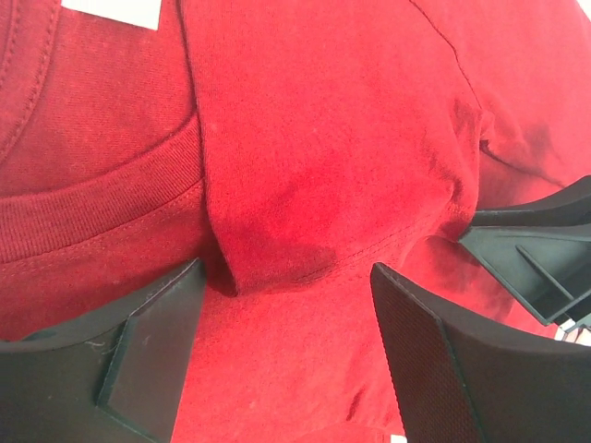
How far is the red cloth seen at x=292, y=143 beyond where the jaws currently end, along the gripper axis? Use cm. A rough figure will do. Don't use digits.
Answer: Four centimetres
